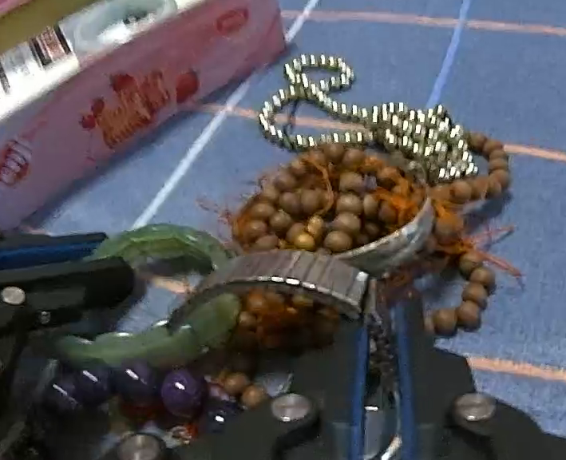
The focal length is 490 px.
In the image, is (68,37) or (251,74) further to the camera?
(68,37)

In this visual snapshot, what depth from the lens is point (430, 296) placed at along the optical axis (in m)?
0.145

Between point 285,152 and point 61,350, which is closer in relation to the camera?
point 61,350

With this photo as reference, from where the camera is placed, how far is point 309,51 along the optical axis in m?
0.244

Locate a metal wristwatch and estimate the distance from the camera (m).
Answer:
[294,274], 0.114 m

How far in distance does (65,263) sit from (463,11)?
23.0 cm

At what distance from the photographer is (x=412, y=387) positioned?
8.1 cm

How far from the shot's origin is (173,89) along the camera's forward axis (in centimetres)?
22.5

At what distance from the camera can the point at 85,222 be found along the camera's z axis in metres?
0.202

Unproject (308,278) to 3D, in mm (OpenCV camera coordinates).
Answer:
(6, 11, 112)

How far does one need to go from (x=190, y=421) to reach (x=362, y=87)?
160 millimetres

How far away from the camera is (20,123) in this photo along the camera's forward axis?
0.186 m

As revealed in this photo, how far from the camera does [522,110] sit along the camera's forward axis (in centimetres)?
18.4

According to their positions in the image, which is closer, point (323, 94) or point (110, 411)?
point (110, 411)

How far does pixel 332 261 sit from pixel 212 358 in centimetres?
5.7

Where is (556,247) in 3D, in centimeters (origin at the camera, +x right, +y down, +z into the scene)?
(8.9, 0.7, 14.3)

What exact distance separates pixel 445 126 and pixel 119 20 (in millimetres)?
250

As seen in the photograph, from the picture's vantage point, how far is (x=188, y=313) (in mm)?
132
